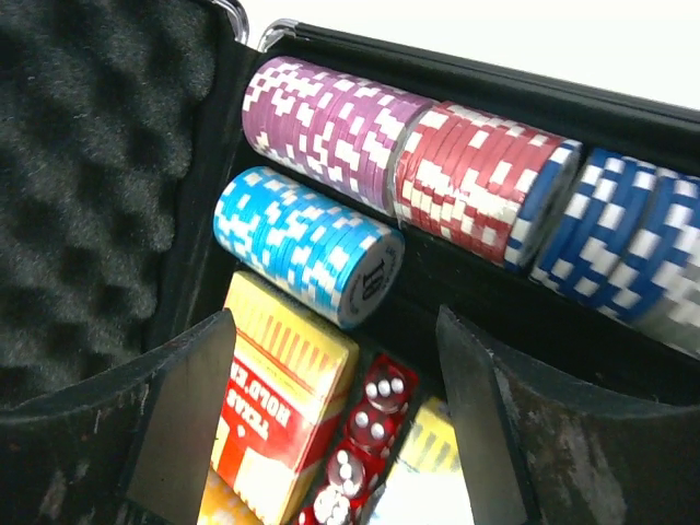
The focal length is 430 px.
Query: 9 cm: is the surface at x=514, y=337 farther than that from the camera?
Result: yes
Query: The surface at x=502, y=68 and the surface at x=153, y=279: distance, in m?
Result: Around 0.165 m.
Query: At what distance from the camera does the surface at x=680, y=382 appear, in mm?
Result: Somewhere near 119 mm.
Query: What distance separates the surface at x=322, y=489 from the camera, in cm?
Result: It's about 17.2 cm away.
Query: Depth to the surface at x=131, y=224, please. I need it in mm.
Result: 177 mm or so.
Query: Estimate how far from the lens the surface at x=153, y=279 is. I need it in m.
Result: Its depth is about 0.195 m.
